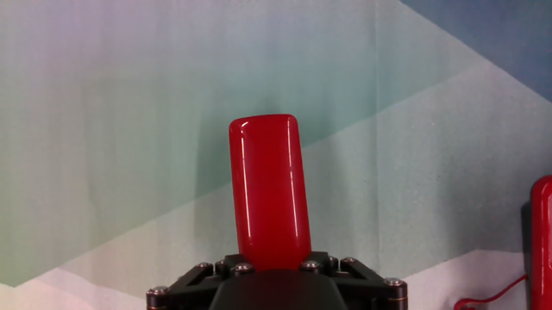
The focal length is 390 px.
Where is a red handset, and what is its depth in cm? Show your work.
Location: (265, 145)
Edge pixels: (234, 196), (304, 189)
Apparent span = √((304 - 234)² + (196 - 189)²) = 70 px
Real span ≈ 3.3 cm
Distance from the camera = focal length · real span / apparent span = 390 · 3.3 / 70 = 18.4 cm
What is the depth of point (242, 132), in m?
0.19
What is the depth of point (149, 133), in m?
0.29
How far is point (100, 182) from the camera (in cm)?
29.1
